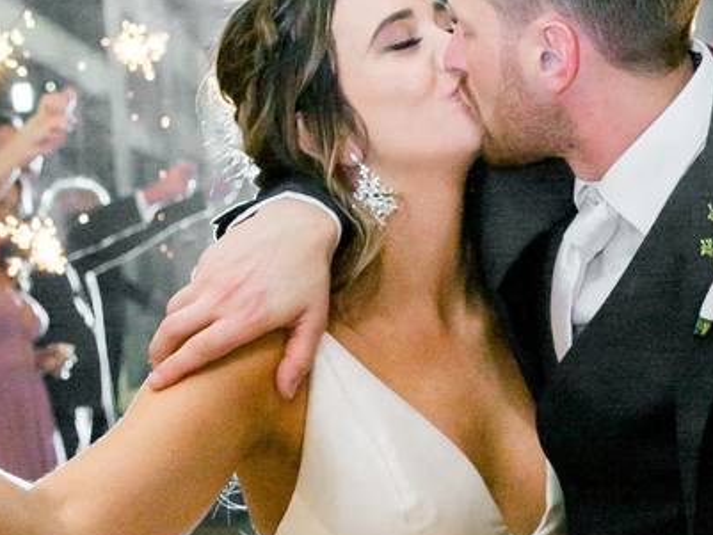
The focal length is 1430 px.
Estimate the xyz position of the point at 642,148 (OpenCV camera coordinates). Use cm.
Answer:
(26, -11, 129)

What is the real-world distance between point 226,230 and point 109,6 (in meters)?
1.90

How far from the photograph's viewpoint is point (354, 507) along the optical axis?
1332mm

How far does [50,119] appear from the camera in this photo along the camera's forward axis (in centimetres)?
313

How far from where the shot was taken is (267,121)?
1490mm

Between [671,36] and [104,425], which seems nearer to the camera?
[671,36]

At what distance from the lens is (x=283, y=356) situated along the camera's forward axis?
130 cm

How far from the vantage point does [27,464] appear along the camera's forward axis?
10.5 ft

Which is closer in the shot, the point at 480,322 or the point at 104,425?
the point at 480,322

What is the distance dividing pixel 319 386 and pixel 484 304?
0.24 meters

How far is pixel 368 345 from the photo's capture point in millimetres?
1421

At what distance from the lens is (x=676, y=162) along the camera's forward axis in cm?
128

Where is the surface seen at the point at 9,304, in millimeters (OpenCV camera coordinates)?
(-733, 78, 3134)

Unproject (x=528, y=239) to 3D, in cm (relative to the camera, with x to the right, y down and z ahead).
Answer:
(17, -3, 139)

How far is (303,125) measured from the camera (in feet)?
4.92

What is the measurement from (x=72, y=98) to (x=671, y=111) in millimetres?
2056

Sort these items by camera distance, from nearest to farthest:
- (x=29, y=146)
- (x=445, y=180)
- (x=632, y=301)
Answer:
(x=632, y=301) → (x=445, y=180) → (x=29, y=146)

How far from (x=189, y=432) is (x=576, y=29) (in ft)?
1.69

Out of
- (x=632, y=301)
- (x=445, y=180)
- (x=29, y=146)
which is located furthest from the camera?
(x=29, y=146)

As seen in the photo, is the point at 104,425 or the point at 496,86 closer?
the point at 496,86

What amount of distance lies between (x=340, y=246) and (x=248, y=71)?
22cm

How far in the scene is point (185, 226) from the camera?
320 cm

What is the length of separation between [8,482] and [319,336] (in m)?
0.35
